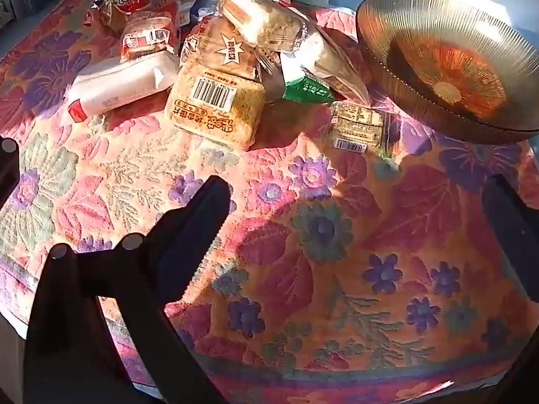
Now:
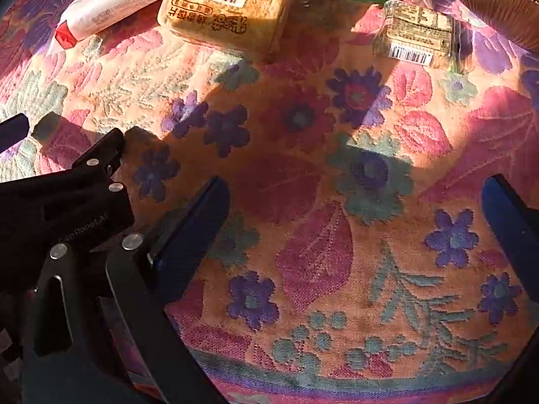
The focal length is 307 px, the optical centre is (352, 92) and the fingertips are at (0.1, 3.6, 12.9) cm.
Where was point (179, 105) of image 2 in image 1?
[181, 181]
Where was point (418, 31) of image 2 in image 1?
[356, 127]
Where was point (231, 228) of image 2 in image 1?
[227, 268]
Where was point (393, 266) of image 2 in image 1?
[341, 292]
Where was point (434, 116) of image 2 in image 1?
[367, 190]
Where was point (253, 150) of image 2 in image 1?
[239, 215]
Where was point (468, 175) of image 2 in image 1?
[393, 230]
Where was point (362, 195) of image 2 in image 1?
[317, 245]
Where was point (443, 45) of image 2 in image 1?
[375, 138]
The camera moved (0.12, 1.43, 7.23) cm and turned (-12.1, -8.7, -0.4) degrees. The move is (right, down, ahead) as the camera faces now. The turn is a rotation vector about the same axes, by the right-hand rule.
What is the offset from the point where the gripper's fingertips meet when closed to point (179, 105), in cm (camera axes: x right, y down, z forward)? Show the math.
In image 1: (181, 181)
Lens distortion: too large to triangulate
Estimated depth ≈ 16.2 cm
Right of the camera ≈ -10.3 cm
Down from the camera ≈ 0.8 cm
From the fingertips = (right, down, depth) - fingertips = (-10.3, 0.8, 16.2) - (0.1, 3.6, 12.9) = (-10.4, -2.8, 3.3) cm
Between the fingers? no
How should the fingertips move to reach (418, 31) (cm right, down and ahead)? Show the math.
In image 1: (356, 127)
Lens distortion: too large to triangulate
Estimated depth ≈ 19.5 cm
Right of the camera ≈ 4.3 cm
Down from the camera ≈ -4.0 cm
From the fingertips = (right, down, depth) - fingertips = (4.3, -4.0, 19.5) - (0.1, 3.6, 12.9) = (4.2, -7.6, 6.6) cm
Between the fingers? no
